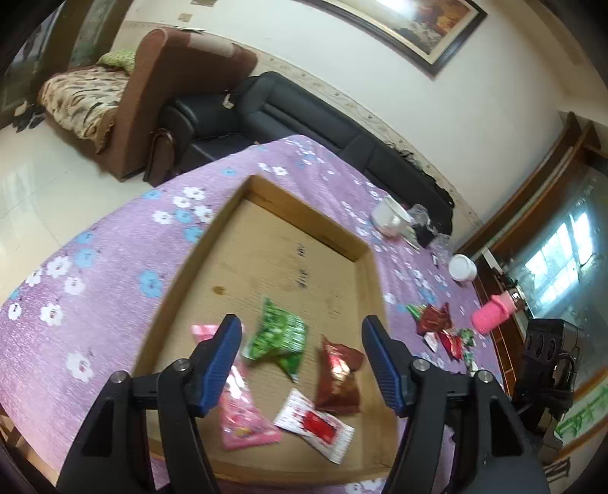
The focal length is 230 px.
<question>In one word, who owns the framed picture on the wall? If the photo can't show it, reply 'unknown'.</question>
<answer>Unknown</answer>
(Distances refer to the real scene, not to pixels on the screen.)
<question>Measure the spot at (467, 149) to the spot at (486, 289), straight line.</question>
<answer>108.2cm.</answer>
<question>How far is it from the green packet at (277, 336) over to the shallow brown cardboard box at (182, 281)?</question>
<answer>8.0cm.</answer>
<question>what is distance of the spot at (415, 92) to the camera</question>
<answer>123.5cm.</answer>
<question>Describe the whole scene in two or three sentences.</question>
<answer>A gripper with dark arms and blue-grey pads hangs over a shallow cardboard box holding several colourful packets. The box sits on a table with a purple flowered cloth, where more wrapped items and white containers lie to the right. Behind it are a black sofa, a brown seat with a patterned cover, and a framed picture on a pale wall.</answer>
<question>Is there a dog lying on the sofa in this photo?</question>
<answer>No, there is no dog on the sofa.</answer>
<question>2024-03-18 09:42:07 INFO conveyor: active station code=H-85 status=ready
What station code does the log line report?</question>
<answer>H-85</answer>
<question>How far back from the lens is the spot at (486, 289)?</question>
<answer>113.9cm.</answer>
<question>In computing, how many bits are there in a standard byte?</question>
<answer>Eight bits</answer>
